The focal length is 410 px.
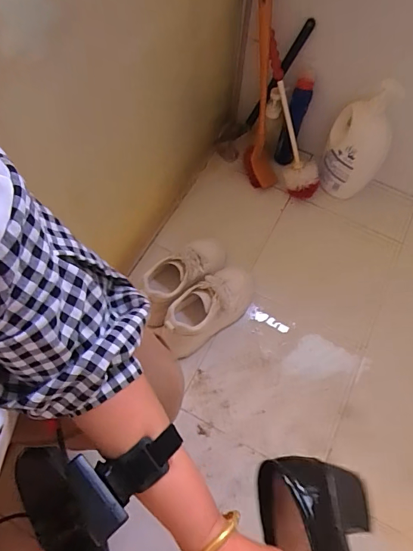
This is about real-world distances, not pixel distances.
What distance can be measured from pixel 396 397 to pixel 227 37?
2.813 ft

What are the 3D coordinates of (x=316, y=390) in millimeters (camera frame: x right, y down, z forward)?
(230, 239, 851)

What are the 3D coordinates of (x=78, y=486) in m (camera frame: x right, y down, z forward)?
(-0.113, 0.187, 0.366)

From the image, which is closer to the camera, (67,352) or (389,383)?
(67,352)

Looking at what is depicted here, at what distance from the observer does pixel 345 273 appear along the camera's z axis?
984 millimetres

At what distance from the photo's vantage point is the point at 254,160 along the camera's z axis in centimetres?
101.3

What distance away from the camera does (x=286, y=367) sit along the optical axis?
34.50 inches

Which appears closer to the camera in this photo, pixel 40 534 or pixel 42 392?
pixel 42 392

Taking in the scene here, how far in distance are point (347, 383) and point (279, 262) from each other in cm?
31.8

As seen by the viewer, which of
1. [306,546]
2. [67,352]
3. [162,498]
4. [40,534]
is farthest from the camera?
[40,534]

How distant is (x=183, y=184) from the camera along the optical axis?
991 millimetres

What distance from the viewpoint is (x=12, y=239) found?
0.774 ft

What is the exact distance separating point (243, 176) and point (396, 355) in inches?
22.16

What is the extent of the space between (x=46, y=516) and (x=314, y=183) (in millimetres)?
883

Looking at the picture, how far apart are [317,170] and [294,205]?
10.5cm

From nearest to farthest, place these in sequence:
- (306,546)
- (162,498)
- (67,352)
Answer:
(67,352) → (162,498) → (306,546)

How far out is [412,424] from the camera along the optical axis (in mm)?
820

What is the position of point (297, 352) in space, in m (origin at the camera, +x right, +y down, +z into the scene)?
(0.197, 0.167, 0.888)

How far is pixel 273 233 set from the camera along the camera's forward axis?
40.58 inches

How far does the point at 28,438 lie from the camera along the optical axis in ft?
1.586

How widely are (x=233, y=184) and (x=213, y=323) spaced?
42.1cm

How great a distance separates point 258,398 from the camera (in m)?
0.841

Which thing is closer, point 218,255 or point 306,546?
point 306,546
